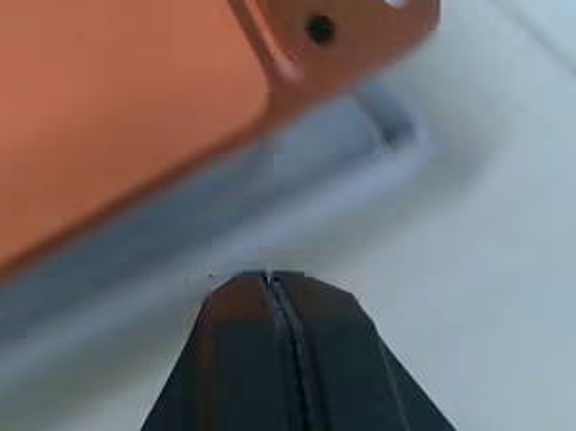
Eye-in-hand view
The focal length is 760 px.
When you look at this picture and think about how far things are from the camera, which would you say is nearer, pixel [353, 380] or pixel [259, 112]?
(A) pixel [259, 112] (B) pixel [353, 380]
(B) pixel [353, 380]
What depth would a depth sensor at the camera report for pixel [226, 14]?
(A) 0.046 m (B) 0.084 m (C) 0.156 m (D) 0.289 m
(C) 0.156 m
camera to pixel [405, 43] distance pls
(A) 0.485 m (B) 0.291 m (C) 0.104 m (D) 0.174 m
(D) 0.174 m
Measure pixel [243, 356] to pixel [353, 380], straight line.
0.010 m
